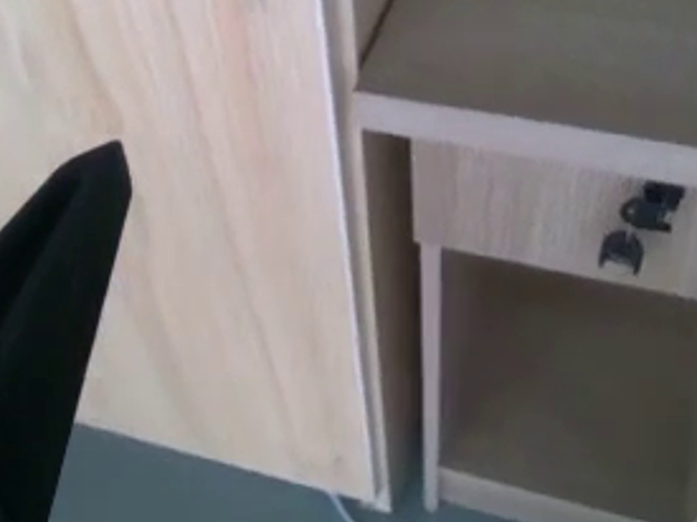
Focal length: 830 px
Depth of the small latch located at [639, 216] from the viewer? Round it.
44 cm

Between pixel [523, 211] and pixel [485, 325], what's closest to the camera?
Pixel [523, 211]

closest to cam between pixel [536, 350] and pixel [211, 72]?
Pixel [211, 72]

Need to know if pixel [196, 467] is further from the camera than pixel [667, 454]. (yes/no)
Yes

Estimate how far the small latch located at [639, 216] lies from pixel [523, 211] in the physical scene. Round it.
7 cm

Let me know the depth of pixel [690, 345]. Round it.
95 cm

